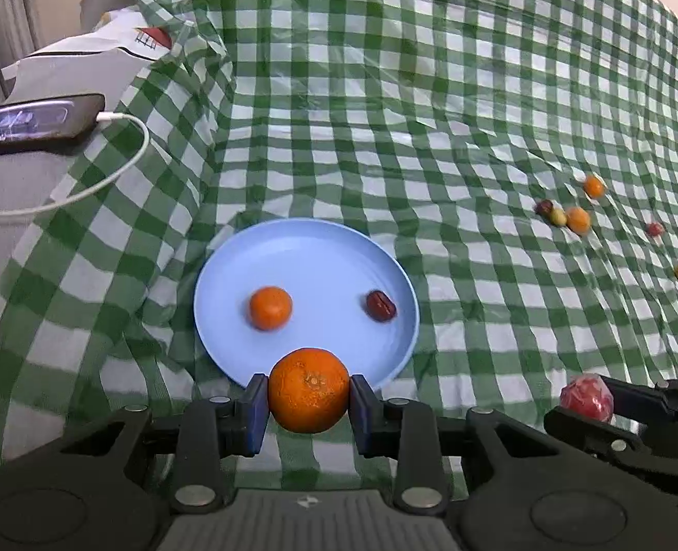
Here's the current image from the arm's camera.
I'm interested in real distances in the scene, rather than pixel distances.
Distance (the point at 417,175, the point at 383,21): 0.281 m
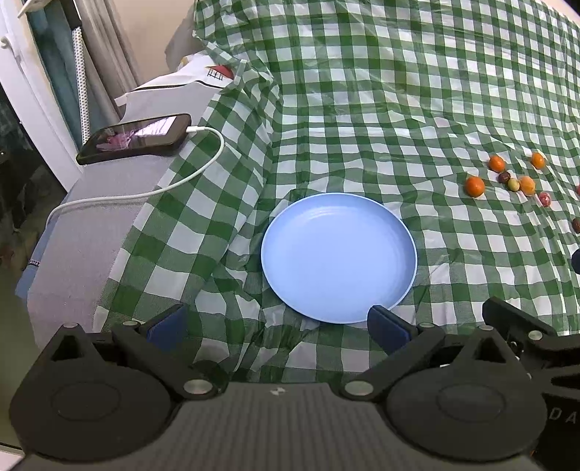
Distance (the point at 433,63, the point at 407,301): 0.568 m
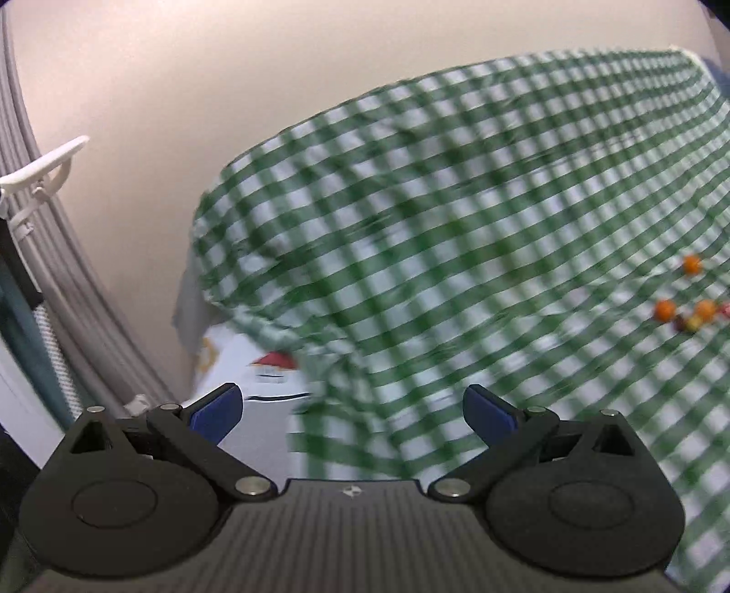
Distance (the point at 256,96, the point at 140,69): 0.325 m
